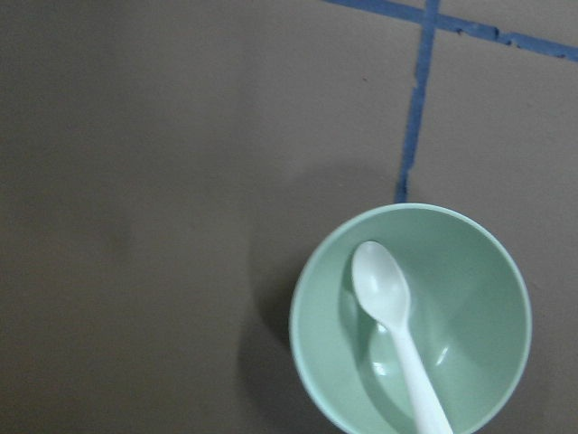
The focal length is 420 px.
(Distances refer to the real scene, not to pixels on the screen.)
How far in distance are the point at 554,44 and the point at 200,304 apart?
30.0 centimetres

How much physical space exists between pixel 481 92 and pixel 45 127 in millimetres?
285

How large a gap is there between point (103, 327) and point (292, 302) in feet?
0.397

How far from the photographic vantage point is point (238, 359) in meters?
0.275

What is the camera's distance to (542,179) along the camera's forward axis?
0.959 feet

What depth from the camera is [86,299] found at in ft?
0.869

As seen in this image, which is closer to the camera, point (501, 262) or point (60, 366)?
point (501, 262)

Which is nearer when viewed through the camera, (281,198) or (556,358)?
(281,198)

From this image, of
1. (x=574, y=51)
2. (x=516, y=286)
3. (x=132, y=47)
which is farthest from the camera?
(x=574, y=51)

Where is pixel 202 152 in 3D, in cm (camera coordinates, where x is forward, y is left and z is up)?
(27.0, 5.6, 4.3)

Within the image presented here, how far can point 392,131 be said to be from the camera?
281 mm

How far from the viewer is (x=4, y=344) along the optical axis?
0.855 feet

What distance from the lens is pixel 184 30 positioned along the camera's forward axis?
10.49 inches

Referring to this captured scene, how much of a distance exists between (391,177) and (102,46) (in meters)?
0.203

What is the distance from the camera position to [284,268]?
0.276 meters

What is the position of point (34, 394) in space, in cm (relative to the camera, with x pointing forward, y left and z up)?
(26.3, 16.0, -11.0)

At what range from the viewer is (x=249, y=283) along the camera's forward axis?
0.900ft

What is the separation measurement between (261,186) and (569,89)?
22.6 cm

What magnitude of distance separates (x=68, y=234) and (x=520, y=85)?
0.316m

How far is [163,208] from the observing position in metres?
0.268

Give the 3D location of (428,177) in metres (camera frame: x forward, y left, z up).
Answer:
(0.284, -0.094, 0.028)

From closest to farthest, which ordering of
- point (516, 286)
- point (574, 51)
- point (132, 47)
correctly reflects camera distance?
point (516, 286), point (132, 47), point (574, 51)

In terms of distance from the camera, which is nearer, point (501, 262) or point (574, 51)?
point (501, 262)
